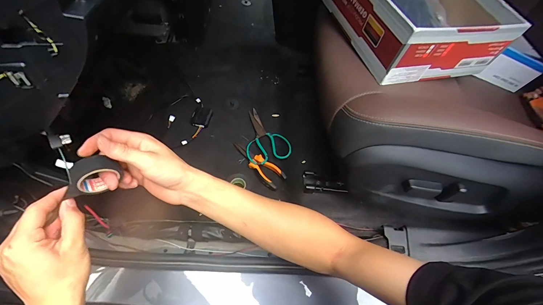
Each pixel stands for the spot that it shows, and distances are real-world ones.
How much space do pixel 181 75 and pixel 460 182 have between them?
0.749 m

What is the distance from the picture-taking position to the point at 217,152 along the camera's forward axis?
73.7cm

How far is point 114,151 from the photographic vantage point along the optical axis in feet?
0.974

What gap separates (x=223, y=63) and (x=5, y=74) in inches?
28.63

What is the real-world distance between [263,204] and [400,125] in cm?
22.6

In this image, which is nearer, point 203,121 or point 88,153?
point 88,153

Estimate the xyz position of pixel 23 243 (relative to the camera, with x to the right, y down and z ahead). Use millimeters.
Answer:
(-234, 86, 256)

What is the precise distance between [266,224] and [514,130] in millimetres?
410

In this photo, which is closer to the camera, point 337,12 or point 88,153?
point 88,153

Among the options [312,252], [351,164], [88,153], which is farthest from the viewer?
[351,164]

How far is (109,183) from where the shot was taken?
31.8 cm

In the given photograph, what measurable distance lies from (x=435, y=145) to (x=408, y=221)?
26.4 cm

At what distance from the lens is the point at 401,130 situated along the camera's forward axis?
39.3 centimetres

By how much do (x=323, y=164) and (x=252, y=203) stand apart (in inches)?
12.56

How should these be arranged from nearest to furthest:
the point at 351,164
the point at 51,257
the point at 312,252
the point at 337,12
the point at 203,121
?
1. the point at 51,257
2. the point at 312,252
3. the point at 351,164
4. the point at 337,12
5. the point at 203,121

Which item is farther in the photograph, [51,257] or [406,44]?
[406,44]

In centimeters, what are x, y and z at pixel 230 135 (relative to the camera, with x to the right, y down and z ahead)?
(-11.8, -4.8, 77.5)

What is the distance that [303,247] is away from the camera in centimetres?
37.7

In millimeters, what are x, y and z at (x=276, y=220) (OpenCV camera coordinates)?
(6, 95, 377)

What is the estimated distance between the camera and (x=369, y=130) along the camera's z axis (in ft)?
1.346

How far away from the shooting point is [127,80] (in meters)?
0.841

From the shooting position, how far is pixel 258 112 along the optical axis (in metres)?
0.823

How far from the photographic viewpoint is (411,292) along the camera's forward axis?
301 mm
